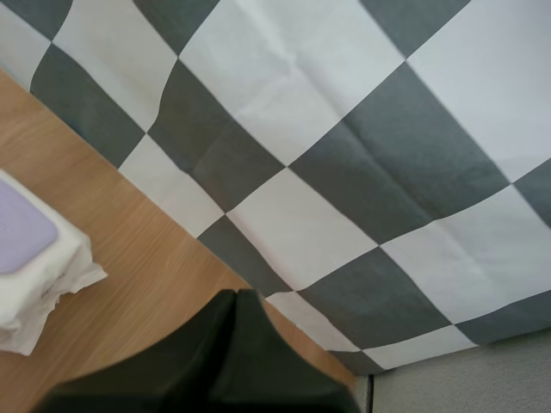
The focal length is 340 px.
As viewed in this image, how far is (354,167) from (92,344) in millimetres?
346

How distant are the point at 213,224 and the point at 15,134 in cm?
27.7

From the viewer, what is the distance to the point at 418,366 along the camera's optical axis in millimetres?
539

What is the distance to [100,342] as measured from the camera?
37.3 centimetres

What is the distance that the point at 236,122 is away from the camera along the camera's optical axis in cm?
35.8

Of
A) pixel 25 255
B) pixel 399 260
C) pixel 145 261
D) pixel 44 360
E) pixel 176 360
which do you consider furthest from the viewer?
pixel 145 261

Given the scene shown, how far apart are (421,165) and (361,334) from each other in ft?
1.00

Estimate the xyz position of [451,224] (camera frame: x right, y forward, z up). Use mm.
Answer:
(191, 365, -17)

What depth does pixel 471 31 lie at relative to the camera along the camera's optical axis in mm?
282

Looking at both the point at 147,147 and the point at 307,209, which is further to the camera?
the point at 147,147

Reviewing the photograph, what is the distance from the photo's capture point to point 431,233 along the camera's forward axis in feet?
1.24

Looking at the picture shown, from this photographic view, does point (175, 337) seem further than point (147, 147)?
No

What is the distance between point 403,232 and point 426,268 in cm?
6.5

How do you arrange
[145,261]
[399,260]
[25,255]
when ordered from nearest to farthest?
[25,255], [399,260], [145,261]

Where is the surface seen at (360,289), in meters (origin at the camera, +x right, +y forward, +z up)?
(0.115, 0.464, -0.111)

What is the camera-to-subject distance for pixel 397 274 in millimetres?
430

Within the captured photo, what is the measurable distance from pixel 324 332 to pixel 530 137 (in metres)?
0.41

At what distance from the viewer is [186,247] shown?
0.51 m

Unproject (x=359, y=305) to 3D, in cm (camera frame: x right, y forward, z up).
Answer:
(11.8, 48.1, -13.8)

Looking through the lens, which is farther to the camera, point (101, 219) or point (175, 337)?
point (101, 219)

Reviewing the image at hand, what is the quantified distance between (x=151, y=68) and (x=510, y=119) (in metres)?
0.37

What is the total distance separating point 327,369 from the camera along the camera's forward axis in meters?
0.59

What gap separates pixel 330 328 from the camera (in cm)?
54.1
